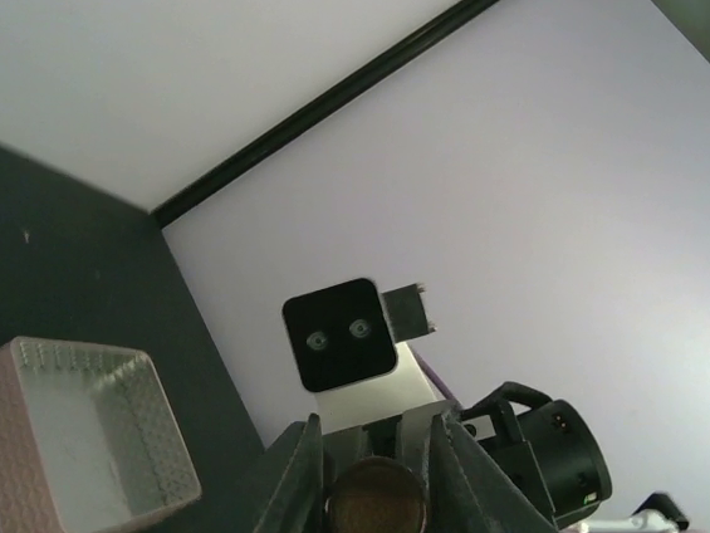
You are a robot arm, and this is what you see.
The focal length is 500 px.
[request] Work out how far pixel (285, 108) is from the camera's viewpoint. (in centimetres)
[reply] 89.2 cm.
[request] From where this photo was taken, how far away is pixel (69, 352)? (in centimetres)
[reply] 48.1 cm.
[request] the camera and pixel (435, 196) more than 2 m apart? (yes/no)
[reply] No.
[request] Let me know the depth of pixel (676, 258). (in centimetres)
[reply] 72.4 cm.
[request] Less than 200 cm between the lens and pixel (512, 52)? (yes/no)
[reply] Yes.
